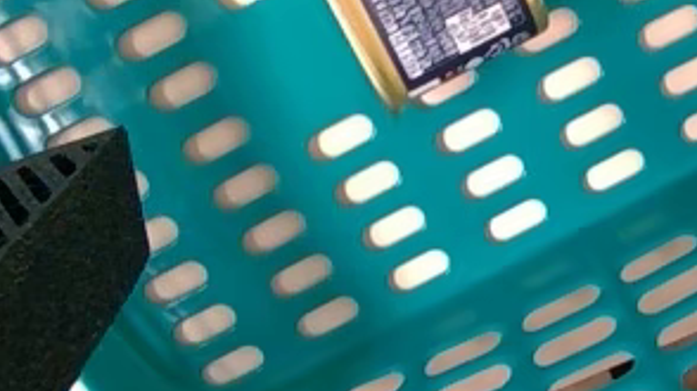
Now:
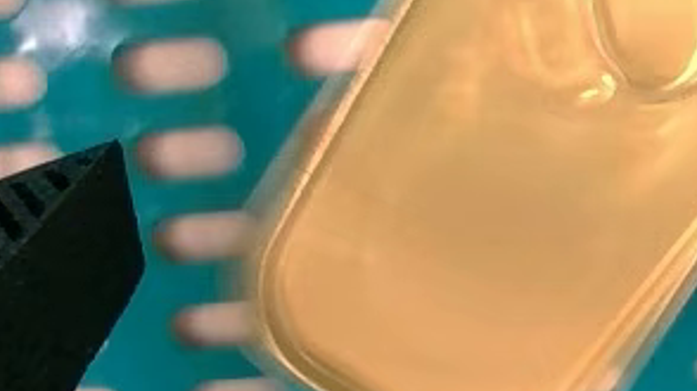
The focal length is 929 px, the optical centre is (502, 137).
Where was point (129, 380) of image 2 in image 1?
[171, 204]
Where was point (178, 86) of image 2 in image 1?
out of view
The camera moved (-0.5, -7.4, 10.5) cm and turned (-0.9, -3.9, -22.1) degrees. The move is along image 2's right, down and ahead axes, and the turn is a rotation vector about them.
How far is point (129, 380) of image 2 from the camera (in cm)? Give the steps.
Match in image 1: (171, 204)
Lens distortion: small
With the camera's turn undone = (171, 204) rotated by (0.9, 3.9, 22.1) degrees = (241, 74)
Disparity in y = 74 - 380 = -306 px
Pixels from centre = 74 - 137 = -63 px
Depth = (focal length * move down - pixels from centre * move ahead) / disparity = (929 * (-7.4) - (-63) * 10.5) / (-306) = (-6874.6 - (-661.5)) / (-306) = -6213.1 / (-306) = 20.3 cm
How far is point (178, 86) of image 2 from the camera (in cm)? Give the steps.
Match in image 1: out of view, so can't triangulate
Depth by eye: about 18.2 cm
